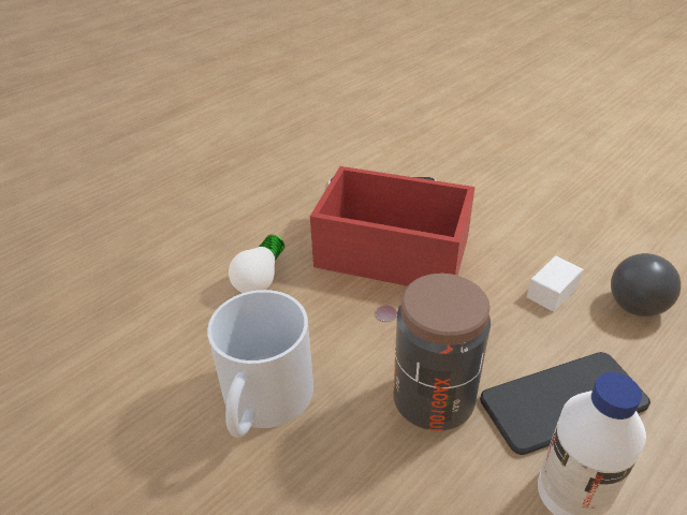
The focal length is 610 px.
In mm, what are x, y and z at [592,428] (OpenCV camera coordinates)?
(173, 119, 424)

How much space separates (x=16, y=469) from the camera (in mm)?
532

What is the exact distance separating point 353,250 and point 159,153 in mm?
411

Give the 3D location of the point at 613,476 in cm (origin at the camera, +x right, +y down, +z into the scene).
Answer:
(19.3, 15.7, 43.5)

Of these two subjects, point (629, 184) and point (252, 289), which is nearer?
point (252, 289)

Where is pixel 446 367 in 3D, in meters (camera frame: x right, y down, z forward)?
(0.082, 0.088, 0.488)

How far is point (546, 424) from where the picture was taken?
54.5 cm

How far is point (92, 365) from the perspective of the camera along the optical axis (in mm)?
619

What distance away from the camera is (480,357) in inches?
19.67

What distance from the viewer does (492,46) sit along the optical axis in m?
1.220

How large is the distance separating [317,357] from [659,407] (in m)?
0.327

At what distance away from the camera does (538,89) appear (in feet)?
3.510

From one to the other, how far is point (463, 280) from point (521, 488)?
0.591 ft

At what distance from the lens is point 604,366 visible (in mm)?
593

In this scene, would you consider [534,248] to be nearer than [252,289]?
No

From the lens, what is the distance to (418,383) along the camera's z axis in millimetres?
512

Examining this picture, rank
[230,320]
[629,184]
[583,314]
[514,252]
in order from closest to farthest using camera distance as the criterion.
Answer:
[230,320], [583,314], [514,252], [629,184]

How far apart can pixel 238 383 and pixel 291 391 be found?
59mm

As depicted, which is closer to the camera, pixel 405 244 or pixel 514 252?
pixel 405 244

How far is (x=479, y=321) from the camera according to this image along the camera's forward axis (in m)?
0.475

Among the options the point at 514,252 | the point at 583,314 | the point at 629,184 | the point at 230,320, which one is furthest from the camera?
the point at 629,184

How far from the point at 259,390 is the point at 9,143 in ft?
2.316

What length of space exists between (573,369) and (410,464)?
0.190 meters
